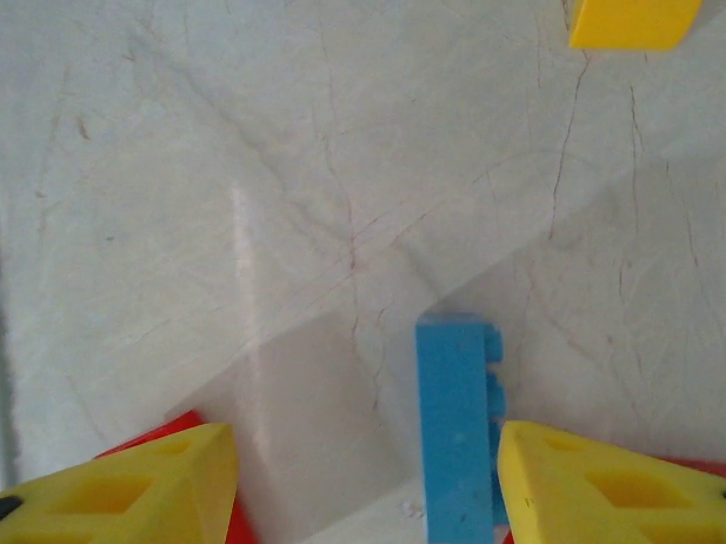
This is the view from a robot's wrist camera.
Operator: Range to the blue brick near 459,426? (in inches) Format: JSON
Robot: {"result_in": 5.1}
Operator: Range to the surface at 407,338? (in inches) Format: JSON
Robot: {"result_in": 6.4}
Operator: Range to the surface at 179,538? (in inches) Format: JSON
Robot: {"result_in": 2.6}
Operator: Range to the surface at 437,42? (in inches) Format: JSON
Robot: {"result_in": 6.3}
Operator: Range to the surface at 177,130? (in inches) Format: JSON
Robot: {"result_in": 6.9}
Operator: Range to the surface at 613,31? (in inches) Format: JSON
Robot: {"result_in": 5.6}
